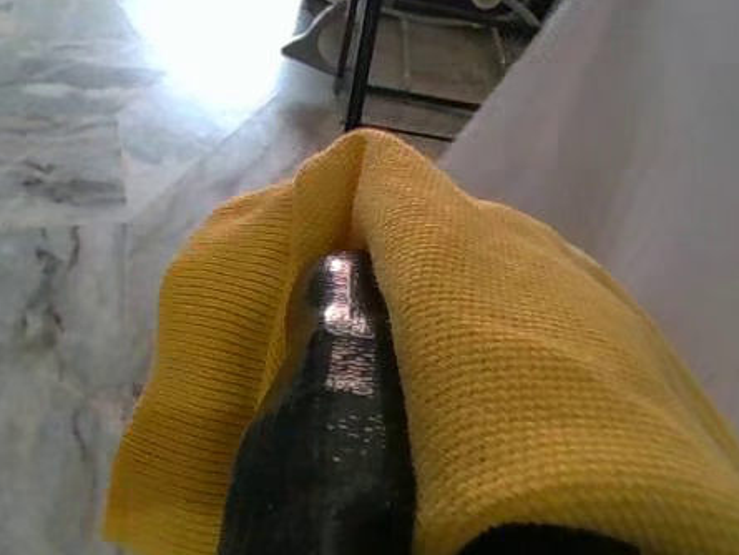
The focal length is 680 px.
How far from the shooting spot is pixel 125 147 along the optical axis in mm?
1216

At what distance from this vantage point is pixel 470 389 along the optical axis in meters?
0.06

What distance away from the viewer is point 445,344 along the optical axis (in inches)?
2.42

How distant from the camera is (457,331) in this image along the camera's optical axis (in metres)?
0.06

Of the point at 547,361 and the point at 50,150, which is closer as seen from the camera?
the point at 547,361

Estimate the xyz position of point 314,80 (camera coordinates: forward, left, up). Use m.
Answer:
(1.480, 0.121, 0.435)

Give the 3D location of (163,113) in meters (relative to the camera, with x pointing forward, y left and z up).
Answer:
(1.303, 0.401, 0.319)

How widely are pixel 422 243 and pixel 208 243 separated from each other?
0.151 ft

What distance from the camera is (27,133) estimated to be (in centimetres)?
119.1

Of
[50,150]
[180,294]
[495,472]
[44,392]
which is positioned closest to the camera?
[495,472]

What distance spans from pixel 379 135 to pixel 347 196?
11 millimetres

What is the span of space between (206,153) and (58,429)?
59.2cm

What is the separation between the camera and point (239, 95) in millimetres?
1395

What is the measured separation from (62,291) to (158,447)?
968 mm

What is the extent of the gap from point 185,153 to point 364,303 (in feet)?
4.04

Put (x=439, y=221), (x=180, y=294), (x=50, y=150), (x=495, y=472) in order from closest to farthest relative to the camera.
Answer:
(x=495, y=472), (x=439, y=221), (x=180, y=294), (x=50, y=150)

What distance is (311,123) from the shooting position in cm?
137.0

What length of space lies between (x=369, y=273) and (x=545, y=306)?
0.02 m

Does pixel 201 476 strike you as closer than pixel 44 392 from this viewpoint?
Yes

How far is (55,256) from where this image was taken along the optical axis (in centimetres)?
101.6

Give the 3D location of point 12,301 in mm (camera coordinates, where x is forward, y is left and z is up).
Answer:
(945, 503, -34)

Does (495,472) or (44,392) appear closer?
(495,472)

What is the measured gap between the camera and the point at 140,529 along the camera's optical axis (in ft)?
0.32
